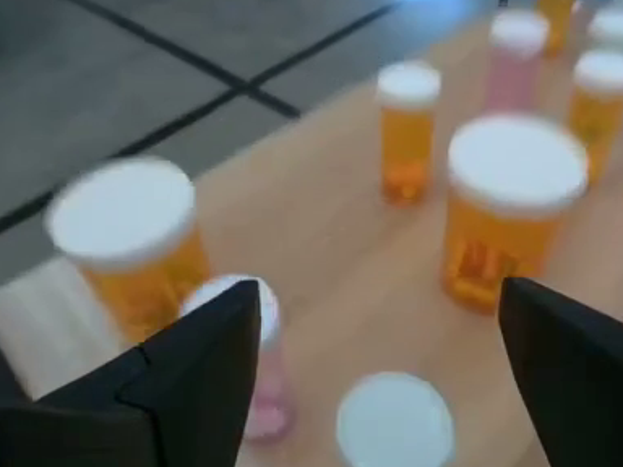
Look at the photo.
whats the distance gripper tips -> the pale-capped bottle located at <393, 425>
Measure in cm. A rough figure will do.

3 centimetres

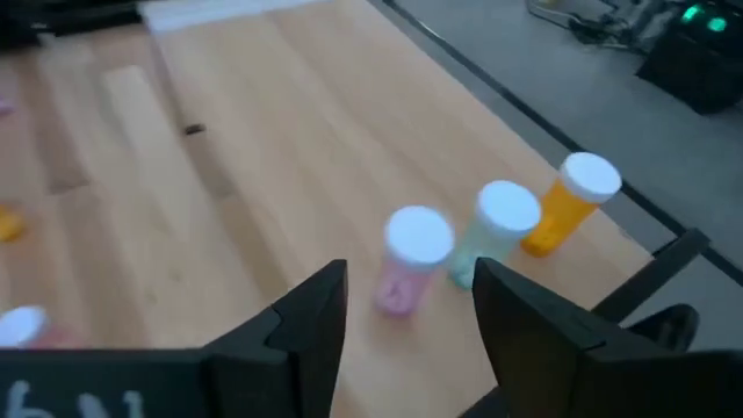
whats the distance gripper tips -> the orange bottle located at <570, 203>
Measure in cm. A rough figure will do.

11 centimetres

